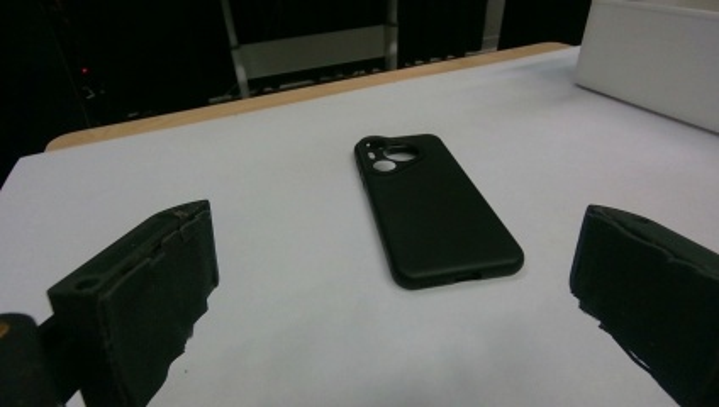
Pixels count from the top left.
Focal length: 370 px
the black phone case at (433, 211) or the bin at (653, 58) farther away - the bin
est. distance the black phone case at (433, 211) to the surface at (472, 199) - 1.2 in
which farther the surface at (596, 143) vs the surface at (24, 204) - the surface at (596, 143)
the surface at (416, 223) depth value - 9.2 in
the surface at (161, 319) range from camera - 2.7 in
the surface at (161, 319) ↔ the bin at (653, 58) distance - 18.2 in
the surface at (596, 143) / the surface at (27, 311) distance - 16.9 in
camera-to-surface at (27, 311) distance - 7.9 in
